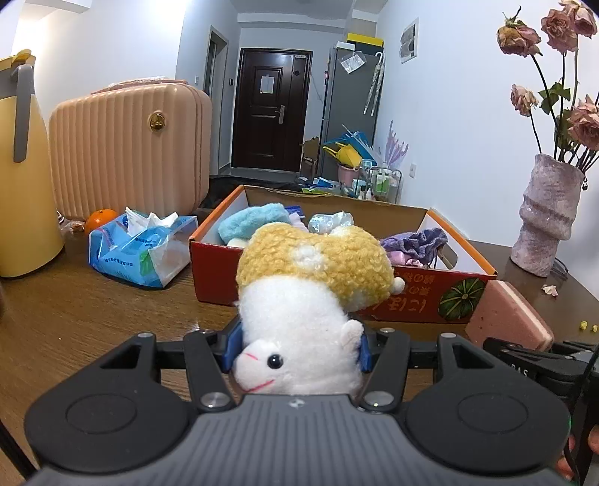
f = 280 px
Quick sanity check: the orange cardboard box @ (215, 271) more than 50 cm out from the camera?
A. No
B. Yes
A. No
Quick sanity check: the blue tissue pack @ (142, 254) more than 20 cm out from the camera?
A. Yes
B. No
A. Yes
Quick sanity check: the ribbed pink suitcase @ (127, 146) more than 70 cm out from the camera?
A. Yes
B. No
B. No
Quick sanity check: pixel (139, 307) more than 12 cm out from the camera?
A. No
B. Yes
B. Yes
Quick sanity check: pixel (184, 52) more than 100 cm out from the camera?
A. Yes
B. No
A. Yes
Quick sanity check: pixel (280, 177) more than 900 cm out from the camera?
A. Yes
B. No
B. No
